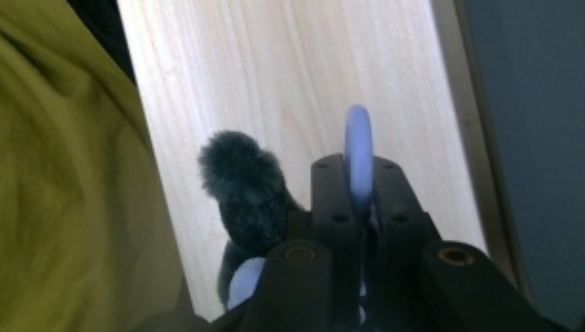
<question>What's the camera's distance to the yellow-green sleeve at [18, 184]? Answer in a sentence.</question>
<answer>The camera is 26.0 centimetres from the yellow-green sleeve at [18, 184].</answer>
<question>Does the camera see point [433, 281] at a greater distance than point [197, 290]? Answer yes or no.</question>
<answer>no</answer>
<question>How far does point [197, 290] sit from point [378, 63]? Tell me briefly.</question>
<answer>~14.4 centimetres</answer>
